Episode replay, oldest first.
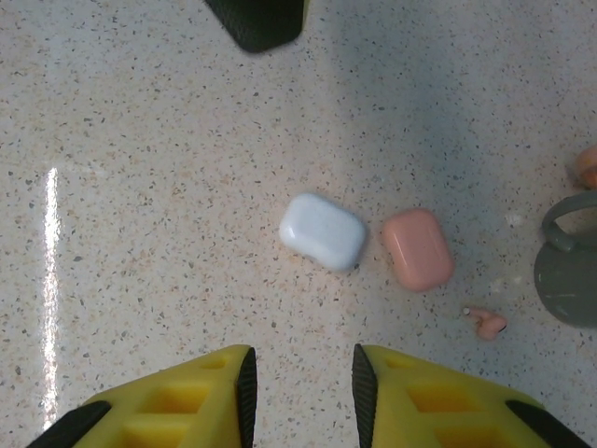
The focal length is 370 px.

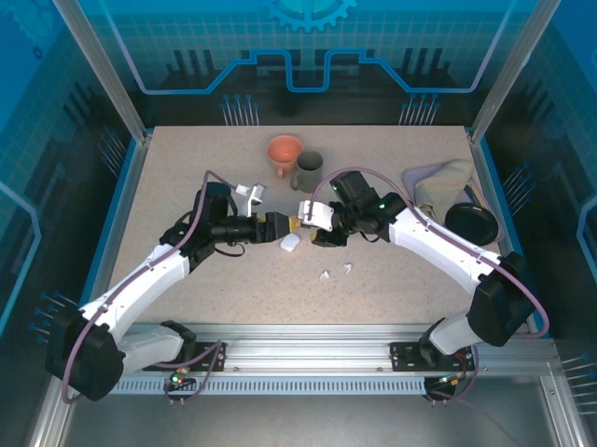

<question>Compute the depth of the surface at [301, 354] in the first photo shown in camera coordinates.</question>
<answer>0.253 m</answer>
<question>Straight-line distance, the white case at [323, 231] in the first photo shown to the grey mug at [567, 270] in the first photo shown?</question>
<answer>0.185 m</answer>
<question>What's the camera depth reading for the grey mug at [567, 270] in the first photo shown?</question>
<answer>0.269 m</answer>
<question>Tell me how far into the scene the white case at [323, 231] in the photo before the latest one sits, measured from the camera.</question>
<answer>0.269 m</answer>
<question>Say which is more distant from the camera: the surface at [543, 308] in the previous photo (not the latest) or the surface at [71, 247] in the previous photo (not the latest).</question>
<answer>the surface at [543, 308] in the previous photo (not the latest)</answer>
